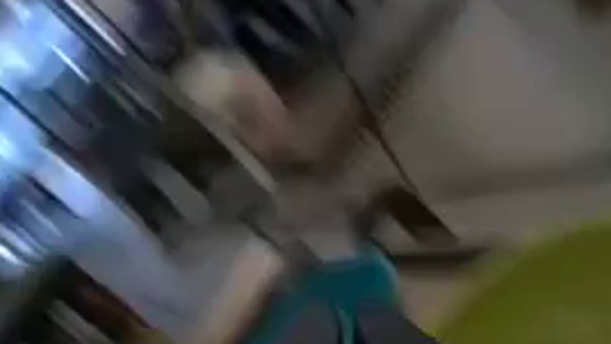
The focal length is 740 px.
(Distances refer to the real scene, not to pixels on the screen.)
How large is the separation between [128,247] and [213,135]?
52.4cm

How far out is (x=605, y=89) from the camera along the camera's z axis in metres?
2.395

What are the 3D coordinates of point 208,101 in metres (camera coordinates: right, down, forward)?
(-0.313, -0.224, 2.363)

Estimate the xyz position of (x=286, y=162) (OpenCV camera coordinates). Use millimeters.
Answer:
(-68, -28, 2451)

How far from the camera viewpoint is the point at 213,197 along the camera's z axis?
2415 millimetres

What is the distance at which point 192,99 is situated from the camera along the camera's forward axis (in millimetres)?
2373

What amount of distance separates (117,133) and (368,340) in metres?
2.556

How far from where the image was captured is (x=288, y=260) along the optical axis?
0.796 meters

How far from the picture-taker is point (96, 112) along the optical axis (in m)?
2.647

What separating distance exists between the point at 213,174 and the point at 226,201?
0.327ft

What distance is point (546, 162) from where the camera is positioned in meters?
2.337

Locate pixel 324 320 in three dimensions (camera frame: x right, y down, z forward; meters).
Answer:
(0.002, 0.019, 0.093)

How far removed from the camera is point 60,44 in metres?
3.504

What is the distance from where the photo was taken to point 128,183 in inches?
96.66

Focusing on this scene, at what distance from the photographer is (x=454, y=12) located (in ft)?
12.091

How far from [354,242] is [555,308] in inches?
11.53
